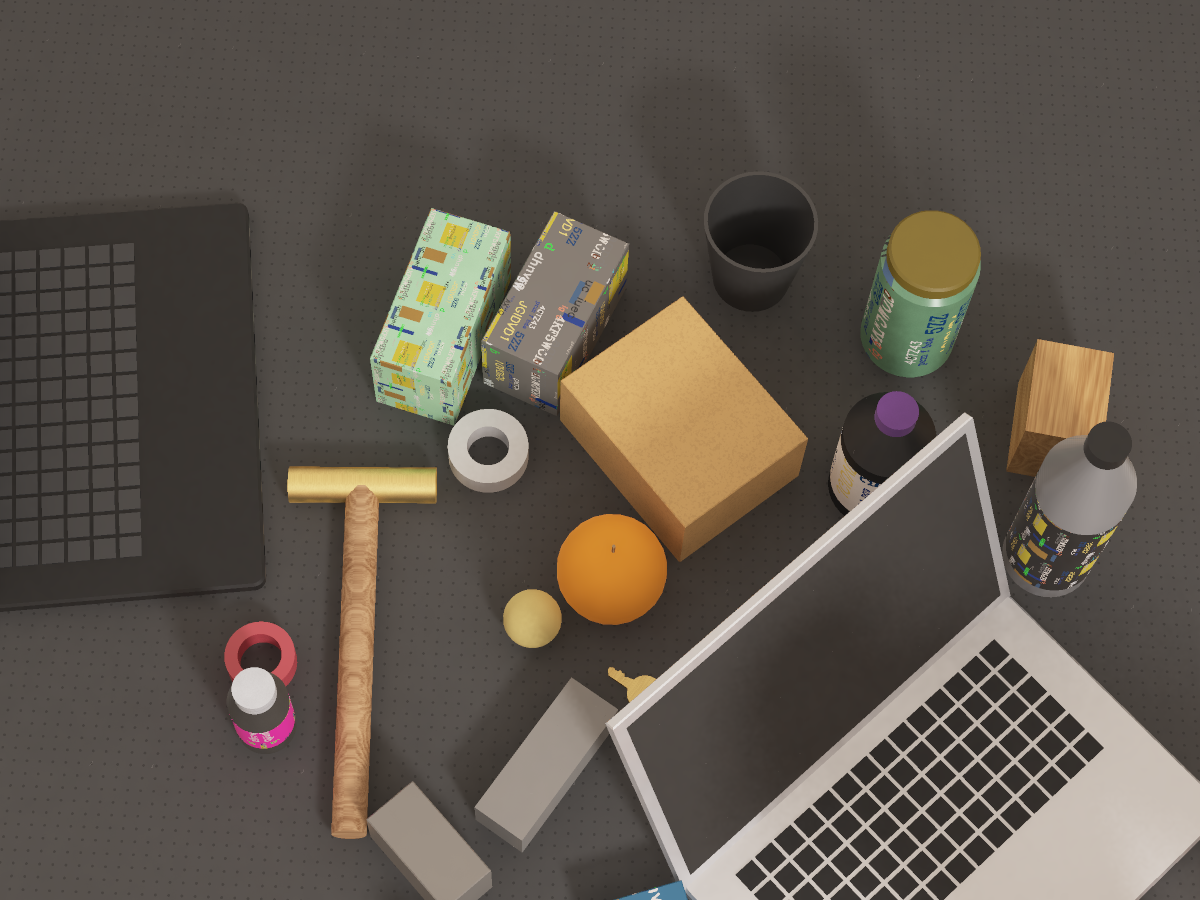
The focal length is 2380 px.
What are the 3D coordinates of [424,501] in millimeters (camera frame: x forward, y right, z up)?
(1782, -132, -39)

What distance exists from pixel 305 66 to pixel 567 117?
219 mm

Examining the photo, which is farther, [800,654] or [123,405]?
[123,405]

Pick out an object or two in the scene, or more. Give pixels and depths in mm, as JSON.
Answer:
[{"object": "hammer", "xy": [357, 613], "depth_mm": 1733}, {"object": "block", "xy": [545, 765], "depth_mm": 1682}]

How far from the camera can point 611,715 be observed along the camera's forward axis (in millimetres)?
1697

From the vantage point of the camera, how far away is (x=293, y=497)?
1776mm

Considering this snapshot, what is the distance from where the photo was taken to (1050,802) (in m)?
1.70

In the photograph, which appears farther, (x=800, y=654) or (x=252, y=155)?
(x=252, y=155)

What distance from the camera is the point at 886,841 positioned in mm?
1690

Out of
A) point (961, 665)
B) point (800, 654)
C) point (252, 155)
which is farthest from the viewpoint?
point (252, 155)

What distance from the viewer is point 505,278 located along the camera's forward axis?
1846 mm

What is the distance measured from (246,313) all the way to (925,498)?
0.56 metres

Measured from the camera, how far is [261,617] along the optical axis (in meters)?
1.76

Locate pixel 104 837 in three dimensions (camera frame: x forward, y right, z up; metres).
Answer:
(1.689, -0.352, -0.275)

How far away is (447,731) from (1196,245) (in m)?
0.71

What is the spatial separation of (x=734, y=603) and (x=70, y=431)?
51.8 centimetres

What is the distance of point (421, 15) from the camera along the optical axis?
1.97m

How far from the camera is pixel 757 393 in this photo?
1.76 m
